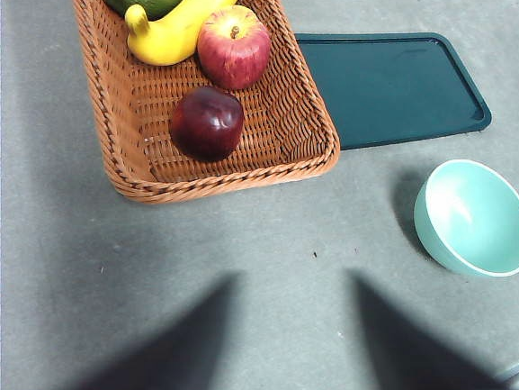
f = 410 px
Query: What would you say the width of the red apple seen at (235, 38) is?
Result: Something like 2.7 in.
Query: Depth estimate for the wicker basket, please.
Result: 16.1 in or so.
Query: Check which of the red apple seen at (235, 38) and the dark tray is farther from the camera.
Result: My answer is the dark tray.
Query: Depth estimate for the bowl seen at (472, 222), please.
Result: I'd say 18.1 in.
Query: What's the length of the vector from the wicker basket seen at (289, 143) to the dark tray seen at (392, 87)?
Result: That's roughly 7.4 in.
